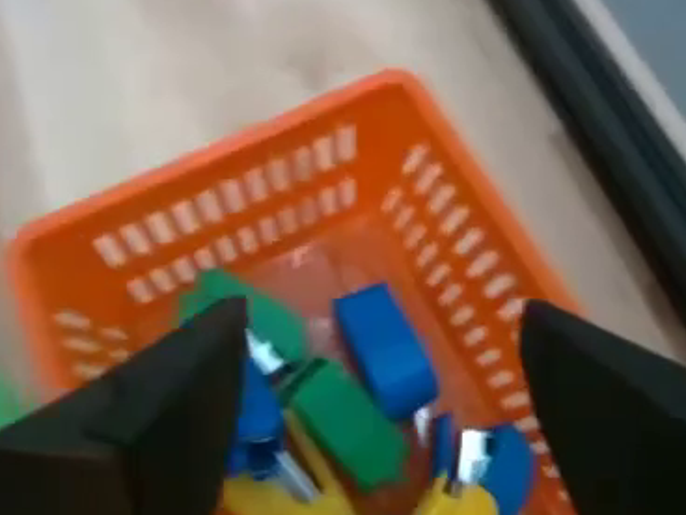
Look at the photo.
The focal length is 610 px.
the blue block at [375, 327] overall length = 4 cm
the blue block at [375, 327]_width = 2 cm
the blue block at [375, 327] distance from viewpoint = 18 cm
